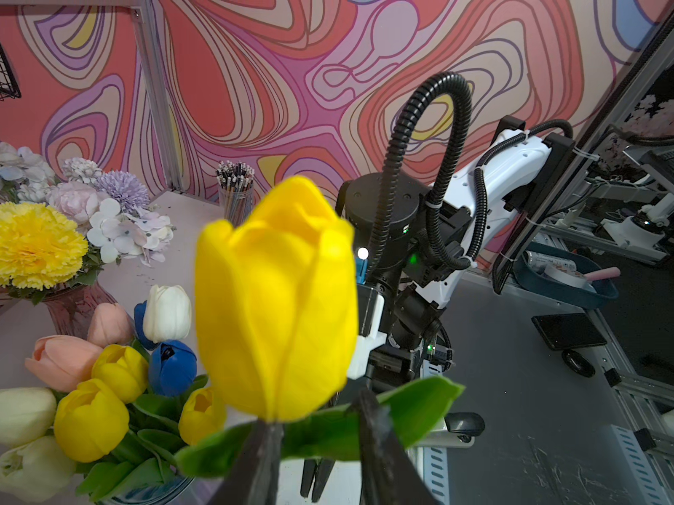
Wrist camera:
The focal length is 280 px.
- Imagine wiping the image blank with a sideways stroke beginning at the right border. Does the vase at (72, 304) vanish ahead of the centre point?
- no
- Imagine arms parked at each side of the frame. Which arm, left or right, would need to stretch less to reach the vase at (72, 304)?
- left
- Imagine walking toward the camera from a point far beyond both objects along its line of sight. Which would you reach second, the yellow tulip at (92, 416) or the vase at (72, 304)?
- the yellow tulip
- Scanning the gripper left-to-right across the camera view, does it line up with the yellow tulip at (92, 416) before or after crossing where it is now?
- before
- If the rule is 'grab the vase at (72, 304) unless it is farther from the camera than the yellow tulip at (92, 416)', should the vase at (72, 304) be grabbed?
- no
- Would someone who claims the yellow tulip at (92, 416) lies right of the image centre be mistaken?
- yes
